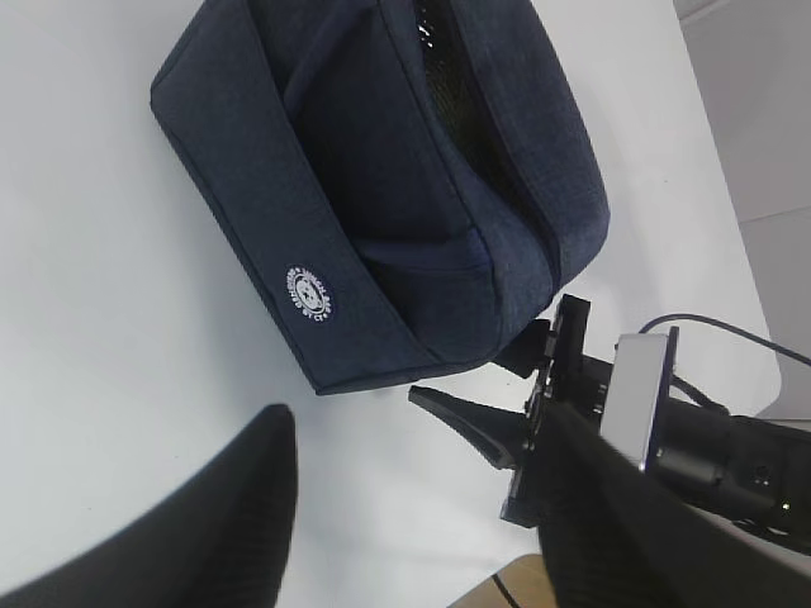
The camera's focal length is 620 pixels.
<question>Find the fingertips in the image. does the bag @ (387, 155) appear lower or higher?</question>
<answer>higher</answer>
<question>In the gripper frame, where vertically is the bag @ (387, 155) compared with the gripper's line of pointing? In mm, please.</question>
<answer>26mm up</answer>
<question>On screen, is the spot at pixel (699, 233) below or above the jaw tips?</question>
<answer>above</answer>
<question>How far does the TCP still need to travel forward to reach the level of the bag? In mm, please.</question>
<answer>180mm</answer>
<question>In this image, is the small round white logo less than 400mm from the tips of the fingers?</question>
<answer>yes</answer>
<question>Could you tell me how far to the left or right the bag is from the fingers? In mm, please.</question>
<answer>12mm left</answer>
